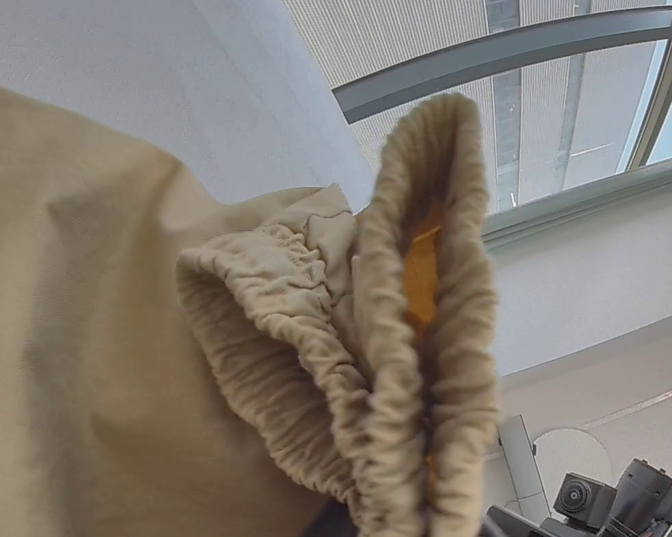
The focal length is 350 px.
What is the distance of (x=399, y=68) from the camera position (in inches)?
49.85

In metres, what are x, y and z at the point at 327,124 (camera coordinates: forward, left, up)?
(0.871, 0.029, 0.363)

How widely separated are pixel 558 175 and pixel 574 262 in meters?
0.524

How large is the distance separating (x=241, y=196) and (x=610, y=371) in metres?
2.679

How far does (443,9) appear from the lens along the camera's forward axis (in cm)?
109.0

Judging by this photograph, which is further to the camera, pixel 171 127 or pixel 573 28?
pixel 573 28

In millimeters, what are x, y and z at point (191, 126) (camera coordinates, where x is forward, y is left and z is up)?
(274, 119, 115)

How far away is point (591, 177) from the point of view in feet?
6.013

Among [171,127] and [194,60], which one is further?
[194,60]

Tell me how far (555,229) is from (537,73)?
94.4 cm

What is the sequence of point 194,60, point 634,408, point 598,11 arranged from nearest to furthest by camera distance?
point 194,60 < point 598,11 < point 634,408

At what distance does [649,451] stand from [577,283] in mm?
1421

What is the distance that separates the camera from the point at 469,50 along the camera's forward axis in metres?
1.174

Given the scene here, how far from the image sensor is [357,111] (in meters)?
1.302

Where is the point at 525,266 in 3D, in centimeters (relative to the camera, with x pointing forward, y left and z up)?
(182.2, -106.7, 2.5)

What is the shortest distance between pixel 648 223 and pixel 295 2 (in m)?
2.135

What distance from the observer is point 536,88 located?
129.8 cm

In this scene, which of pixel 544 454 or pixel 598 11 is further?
pixel 544 454

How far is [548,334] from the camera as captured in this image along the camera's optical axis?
5.473 ft

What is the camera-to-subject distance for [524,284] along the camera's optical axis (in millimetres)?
1796

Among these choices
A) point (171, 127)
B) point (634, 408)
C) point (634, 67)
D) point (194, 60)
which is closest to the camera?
point (171, 127)

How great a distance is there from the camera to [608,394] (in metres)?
1.897

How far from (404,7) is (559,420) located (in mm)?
2526
